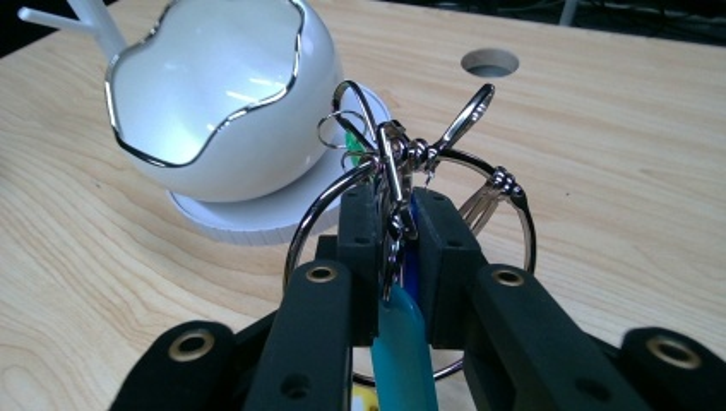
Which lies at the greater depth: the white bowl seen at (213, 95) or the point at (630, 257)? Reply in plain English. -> It's the white bowl seen at (213, 95).
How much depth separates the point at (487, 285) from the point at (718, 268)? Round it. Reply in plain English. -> About 12 cm further away.
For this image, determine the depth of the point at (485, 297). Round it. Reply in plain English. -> Roughly 7 cm from the viewpoint.
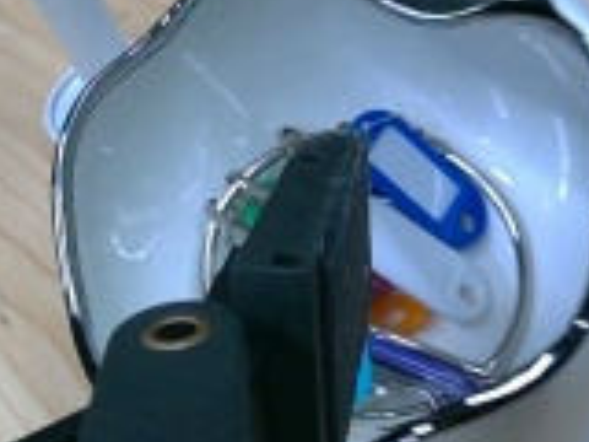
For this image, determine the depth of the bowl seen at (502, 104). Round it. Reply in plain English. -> Roughly 20 cm from the viewpoint.
